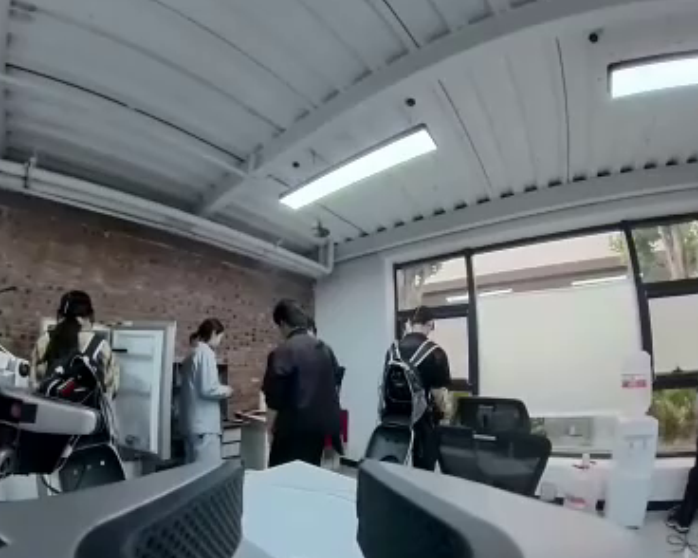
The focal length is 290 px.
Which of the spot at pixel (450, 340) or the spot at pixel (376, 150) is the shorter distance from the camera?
spot at pixel (376, 150)
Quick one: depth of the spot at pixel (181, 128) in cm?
184
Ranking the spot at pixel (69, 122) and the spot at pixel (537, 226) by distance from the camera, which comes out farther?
spot at pixel (537, 226)
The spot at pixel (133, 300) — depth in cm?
219
